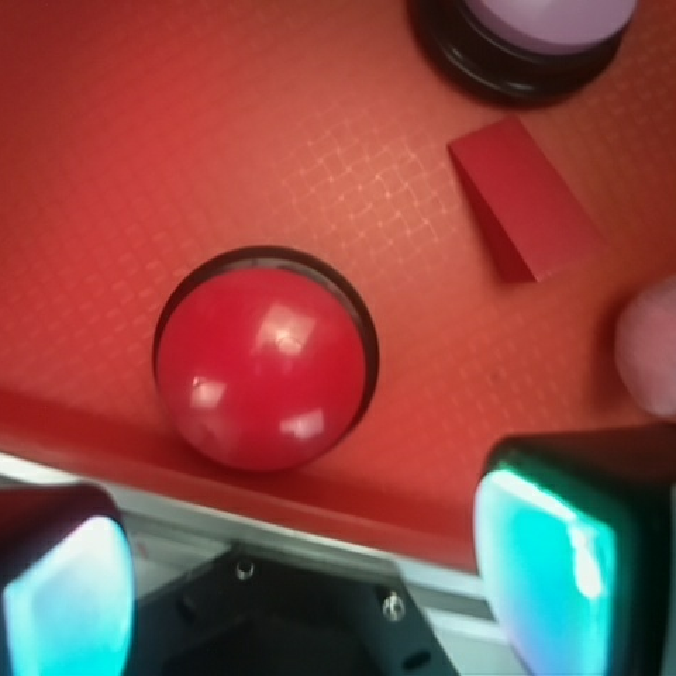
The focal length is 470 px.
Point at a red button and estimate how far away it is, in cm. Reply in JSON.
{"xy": [261, 364], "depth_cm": 14.6}
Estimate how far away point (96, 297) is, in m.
0.179
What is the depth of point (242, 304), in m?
0.146
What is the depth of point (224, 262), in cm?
16.2
